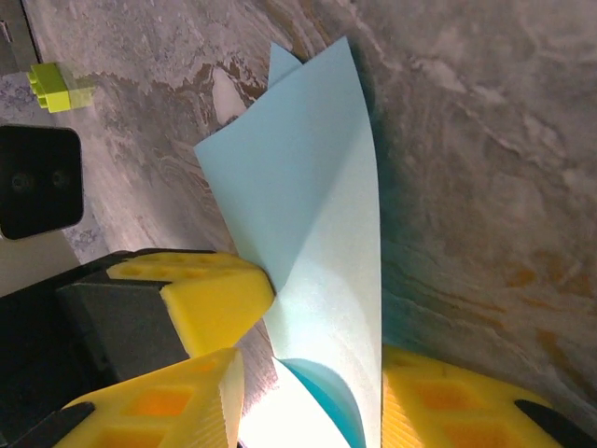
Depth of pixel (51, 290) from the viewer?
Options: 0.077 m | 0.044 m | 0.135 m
0.135 m
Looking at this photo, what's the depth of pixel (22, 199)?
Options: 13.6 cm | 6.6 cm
13.6 cm
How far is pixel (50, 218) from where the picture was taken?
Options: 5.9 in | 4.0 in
5.9 in
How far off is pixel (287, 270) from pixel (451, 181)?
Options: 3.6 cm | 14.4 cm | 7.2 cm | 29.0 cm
7.2 cm
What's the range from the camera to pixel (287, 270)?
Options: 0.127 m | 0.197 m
0.127 m
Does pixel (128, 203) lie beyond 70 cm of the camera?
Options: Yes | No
No
